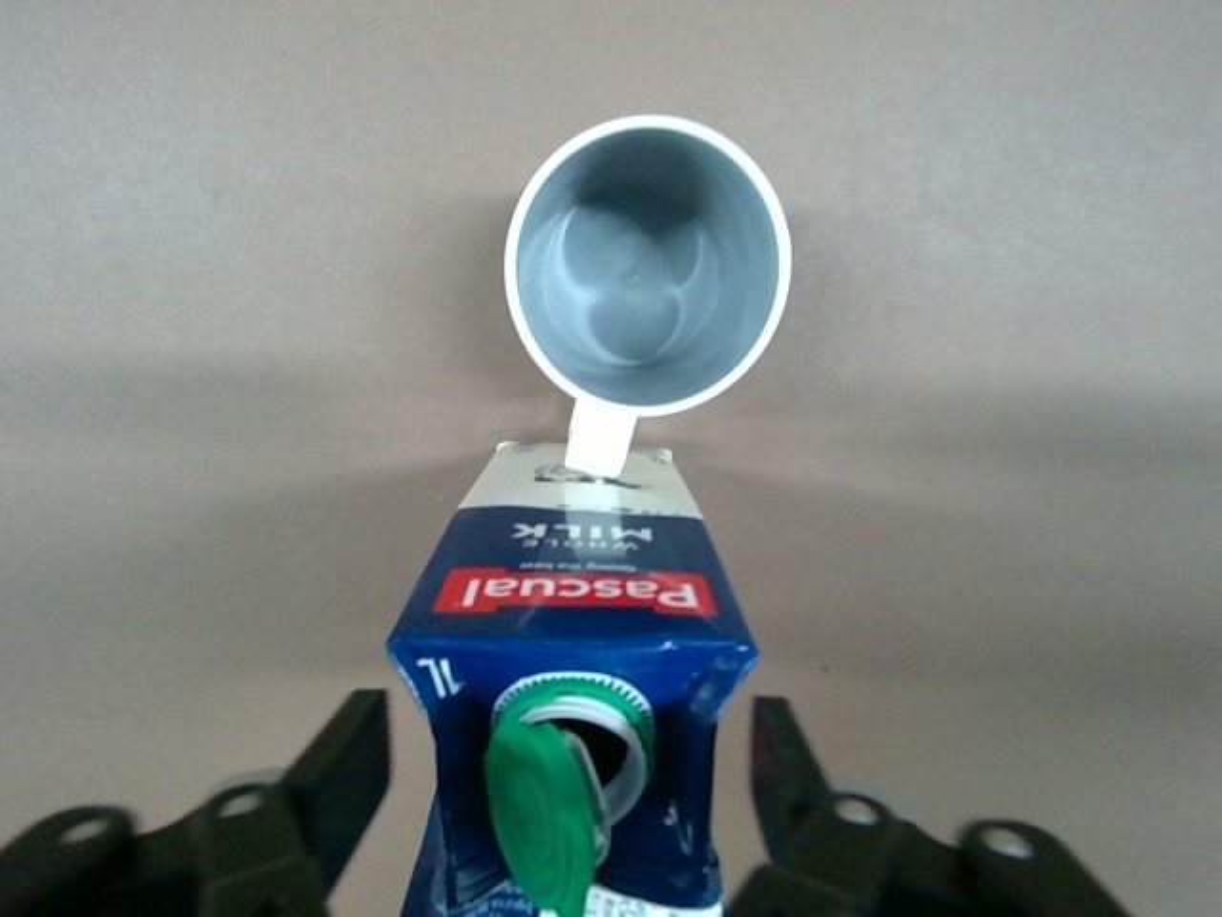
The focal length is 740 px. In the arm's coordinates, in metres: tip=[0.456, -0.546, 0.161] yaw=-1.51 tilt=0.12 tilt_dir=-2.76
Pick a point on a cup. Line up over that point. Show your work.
Cup: pixel (646, 247)
Where the gripper would land: (579, 536)
Gap right in the picture ~ 0.030 m
Gap up in the picture ~ 0.119 m
Picture right, in the arm's axes = (cos(yaw), sin(yaw)) = (cos(-1.51), sin(-1.51)) = (0.061, -0.998)
Picture up, in the arm's axes = (-sin(yaw), cos(yaw)) = (0.998, 0.061)
Move = gap right * picture right + gap up * picture up = 0.030 * (0.061, -0.998) + 0.119 * (0.998, 0.061) = (0.121, -0.023) m
New position = tip + move = (0.456, -0.546) + (0.121, -0.023) = (0.577, -0.569) m
Length of the move = sqrt(0.121**2 + (-0.023)**2) = 0.123 m
Lined up before moving (within 0.02 m)? 0.123 >= 0.02, so no
